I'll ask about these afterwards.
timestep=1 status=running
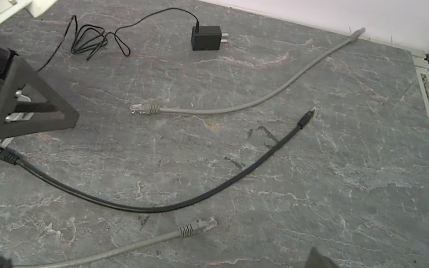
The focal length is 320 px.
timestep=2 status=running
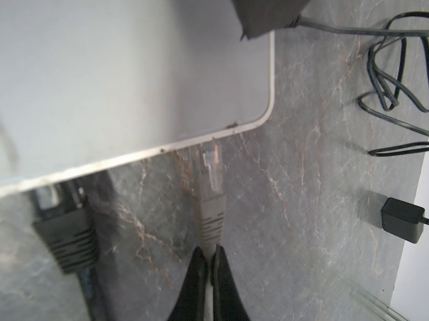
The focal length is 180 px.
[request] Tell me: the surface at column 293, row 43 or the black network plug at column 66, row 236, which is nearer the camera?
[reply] the black network plug at column 66, row 236
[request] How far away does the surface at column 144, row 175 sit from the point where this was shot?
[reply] approx. 0.076 metres
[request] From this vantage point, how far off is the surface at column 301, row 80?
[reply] approx. 0.115 metres
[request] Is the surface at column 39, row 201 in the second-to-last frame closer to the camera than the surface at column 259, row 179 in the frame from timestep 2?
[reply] no
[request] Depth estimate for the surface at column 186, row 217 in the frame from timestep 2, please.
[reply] approx. 0.093 metres
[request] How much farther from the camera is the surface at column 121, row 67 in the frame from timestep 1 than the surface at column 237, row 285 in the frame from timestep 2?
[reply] 0.385 metres
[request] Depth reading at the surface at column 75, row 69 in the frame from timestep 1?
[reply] approx. 0.494 metres
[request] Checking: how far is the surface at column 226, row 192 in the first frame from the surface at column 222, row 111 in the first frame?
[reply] approx. 0.121 metres
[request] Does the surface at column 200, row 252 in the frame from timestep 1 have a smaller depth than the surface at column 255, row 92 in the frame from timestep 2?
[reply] no
